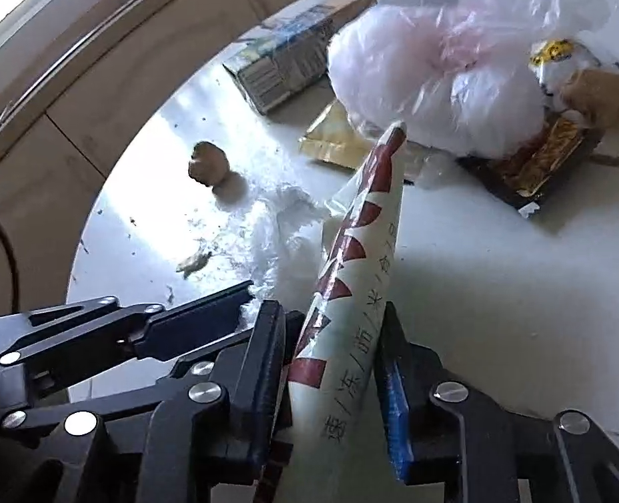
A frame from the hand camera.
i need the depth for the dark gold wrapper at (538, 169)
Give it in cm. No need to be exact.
15 centimeters.
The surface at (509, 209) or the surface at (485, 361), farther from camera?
The surface at (509, 209).
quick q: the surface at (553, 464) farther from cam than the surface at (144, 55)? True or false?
False.
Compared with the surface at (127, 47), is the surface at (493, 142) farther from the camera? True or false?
False.
